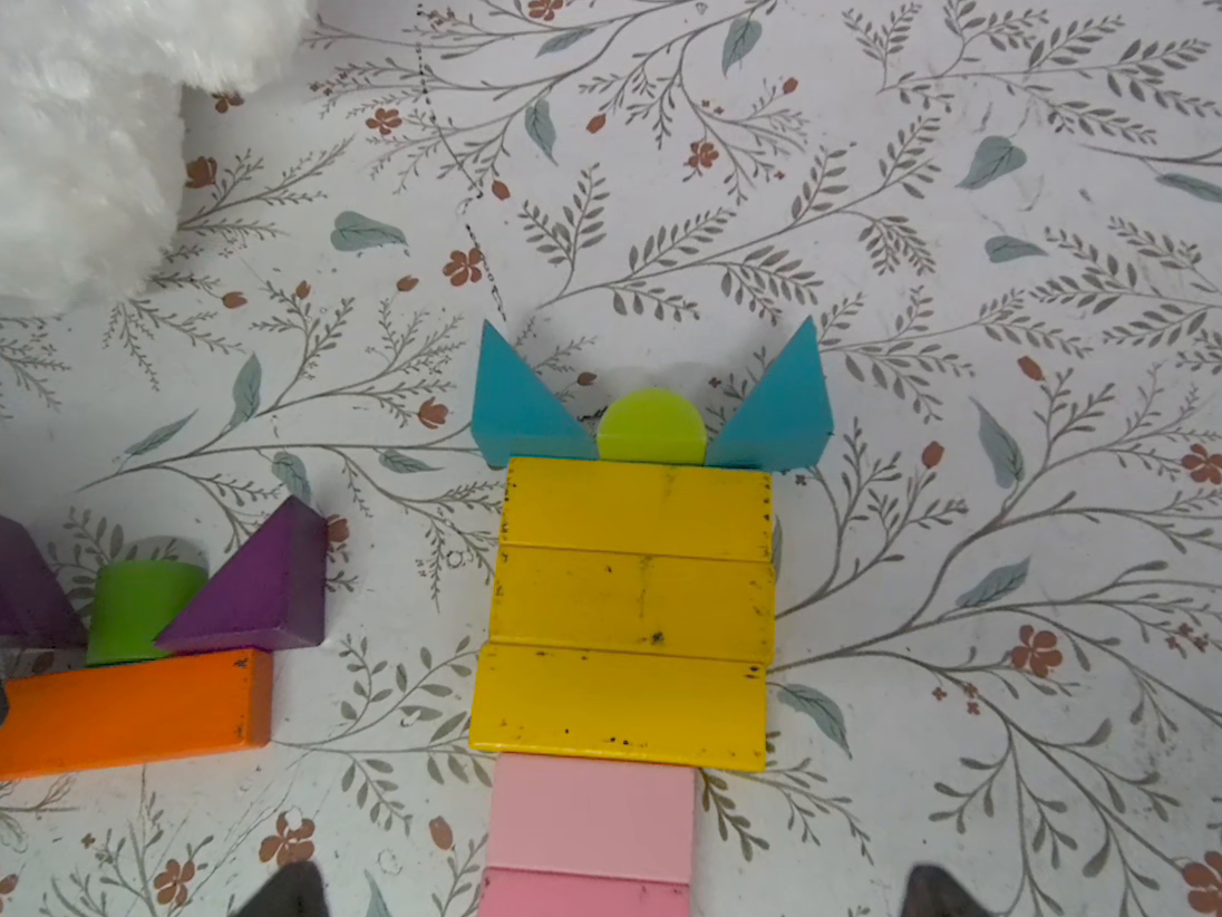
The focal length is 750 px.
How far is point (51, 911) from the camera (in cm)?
23.2
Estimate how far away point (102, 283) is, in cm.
25.8
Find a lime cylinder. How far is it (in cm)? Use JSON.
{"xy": [652, 428], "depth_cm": 24.3}
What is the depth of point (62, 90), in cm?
25.0
